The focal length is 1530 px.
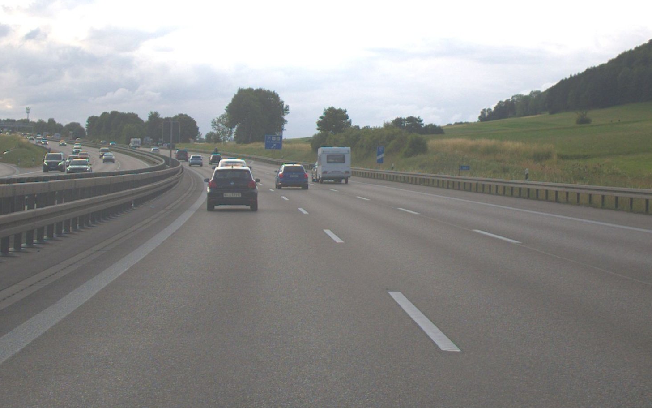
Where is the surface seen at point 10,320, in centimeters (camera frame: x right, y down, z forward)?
(-322, 118, 1560)

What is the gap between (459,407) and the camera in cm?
1015

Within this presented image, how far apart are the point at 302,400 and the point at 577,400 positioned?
6.13ft

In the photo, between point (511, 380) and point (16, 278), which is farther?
point (16, 278)

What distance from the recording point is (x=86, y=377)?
11.4 metres

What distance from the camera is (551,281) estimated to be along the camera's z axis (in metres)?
21.6

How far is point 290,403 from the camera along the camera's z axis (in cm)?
1031

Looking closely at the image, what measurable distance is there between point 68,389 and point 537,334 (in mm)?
5580

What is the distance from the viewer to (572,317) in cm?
1646

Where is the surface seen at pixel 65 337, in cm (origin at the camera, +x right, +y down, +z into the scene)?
(-239, 122, 1405)

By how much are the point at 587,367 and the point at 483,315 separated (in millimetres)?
4247

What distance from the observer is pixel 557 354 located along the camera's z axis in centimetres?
1321

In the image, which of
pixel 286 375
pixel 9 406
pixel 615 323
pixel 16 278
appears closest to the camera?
pixel 9 406

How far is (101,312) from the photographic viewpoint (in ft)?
54.1

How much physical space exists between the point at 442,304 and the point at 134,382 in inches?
286

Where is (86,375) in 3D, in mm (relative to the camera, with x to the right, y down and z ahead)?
(-1803, 1283, 11527)

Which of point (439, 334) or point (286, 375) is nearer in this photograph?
point (286, 375)

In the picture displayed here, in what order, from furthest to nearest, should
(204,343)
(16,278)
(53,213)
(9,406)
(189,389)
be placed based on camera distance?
1. (53,213)
2. (16,278)
3. (204,343)
4. (189,389)
5. (9,406)

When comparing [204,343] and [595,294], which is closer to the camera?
[204,343]

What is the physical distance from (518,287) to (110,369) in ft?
31.8

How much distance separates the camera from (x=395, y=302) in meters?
18.0

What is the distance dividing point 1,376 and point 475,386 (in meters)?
3.51

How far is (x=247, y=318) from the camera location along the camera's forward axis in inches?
632
